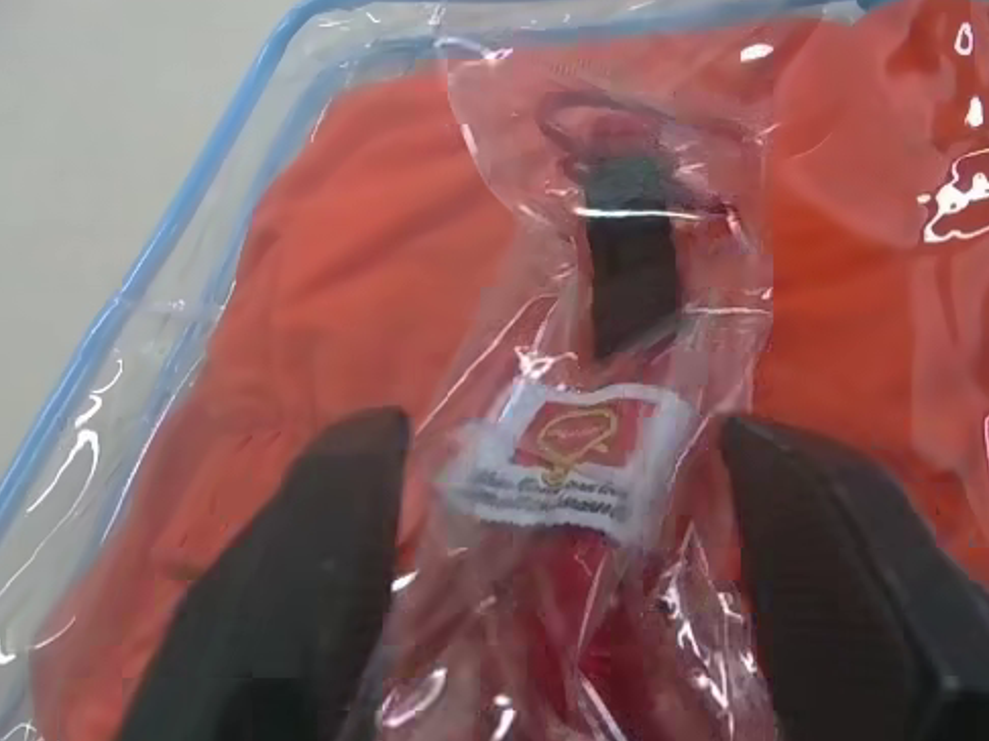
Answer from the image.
In the real scene, the small white label at (x=564, y=457) and the cloth at (x=357, y=212) are separated by 7.5 cm, point to point.
The longest side of the small white label is approximately 2.8 cm.
In this photo, of the small white label and the cloth at (x=357, y=212), the more distant one is the cloth.
